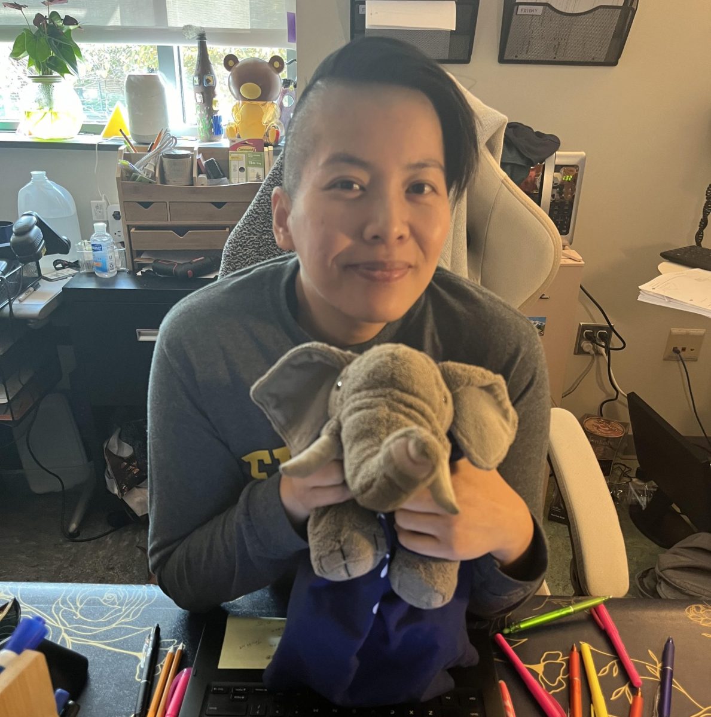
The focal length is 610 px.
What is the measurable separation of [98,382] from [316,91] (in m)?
1.17

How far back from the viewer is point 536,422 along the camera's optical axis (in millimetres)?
602

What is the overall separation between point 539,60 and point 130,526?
173cm

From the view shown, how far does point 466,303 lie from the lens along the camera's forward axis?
1.88ft

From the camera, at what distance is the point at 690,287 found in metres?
1.46

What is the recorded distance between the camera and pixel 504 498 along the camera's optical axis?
497 mm

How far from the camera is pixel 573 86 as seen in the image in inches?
63.6

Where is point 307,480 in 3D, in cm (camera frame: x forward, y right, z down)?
(42, -3, 8)

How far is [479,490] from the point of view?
0.45 meters

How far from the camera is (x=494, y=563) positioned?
56cm

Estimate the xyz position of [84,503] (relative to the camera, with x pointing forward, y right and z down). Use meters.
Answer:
(1.86, -0.83, 0.44)

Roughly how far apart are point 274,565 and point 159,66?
184 centimetres

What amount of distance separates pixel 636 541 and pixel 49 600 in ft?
5.46

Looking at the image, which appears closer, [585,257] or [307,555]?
[307,555]

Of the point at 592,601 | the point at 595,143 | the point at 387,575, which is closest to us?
the point at 387,575

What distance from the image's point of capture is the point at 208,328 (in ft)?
1.93

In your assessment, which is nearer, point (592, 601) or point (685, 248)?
point (592, 601)

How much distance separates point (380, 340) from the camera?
519mm

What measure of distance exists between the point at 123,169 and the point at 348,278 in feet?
3.59

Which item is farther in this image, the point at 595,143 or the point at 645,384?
the point at 645,384

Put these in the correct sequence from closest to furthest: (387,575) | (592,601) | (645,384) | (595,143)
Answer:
(387,575) < (592,601) < (595,143) < (645,384)

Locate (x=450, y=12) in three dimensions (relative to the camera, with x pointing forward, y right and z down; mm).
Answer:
(1434, 224, -814)

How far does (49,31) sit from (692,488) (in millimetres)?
2098
